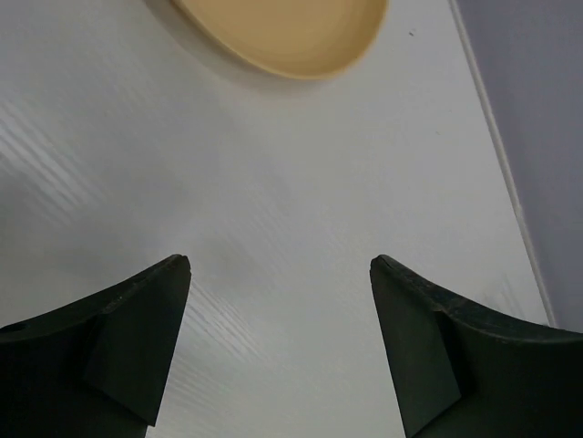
The spot at pixel x=438, y=392 is how far from the spot at pixel x=66, y=161 (centimeters)? Just the number. 18.0
please estimate depth for the spot at pixel x=292, y=351
Measure in centimeters. Just the number. 26.7
Find out if the spot at pixel x=541, y=111 is farther than 100 cm from the camera
Return a boolean. False
Give the depth of the spot at pixel x=393, y=16 relative to the camera. Measure in centimeters. Just the number. 31.8
What's the depth to the spot at pixel x=66, y=161 (centimeters)? Just the number. 16.9
